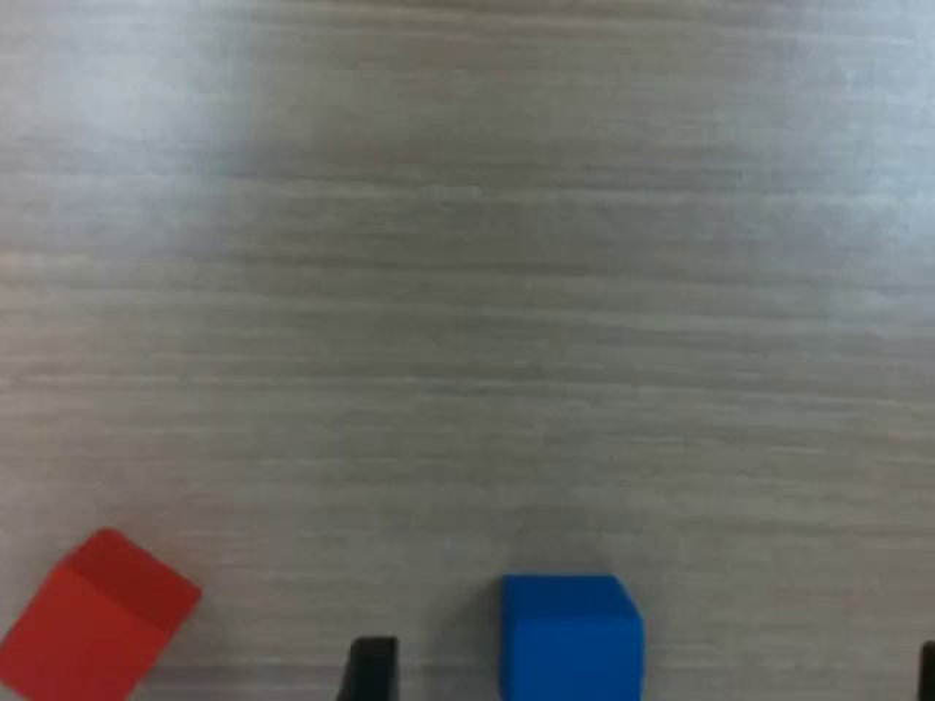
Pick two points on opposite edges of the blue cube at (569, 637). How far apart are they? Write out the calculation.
Physical span ~ 2.8 cm
Edges: (501, 637), (645, 637)
Span in pixels = 645 - 501 = 144 px
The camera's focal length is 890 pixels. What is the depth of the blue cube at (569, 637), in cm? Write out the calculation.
Depth = focal length * physical span / span in pixels = 890 * 2.8 / 144 = 17.3 cm
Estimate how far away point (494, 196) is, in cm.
19.3
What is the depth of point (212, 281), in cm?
19.1
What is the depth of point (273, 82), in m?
0.19
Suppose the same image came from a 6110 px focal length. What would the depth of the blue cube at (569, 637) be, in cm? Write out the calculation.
Depth = focal length * physical span / span in pixels = 6110 * 2.8 / 144 = 118.8 cm
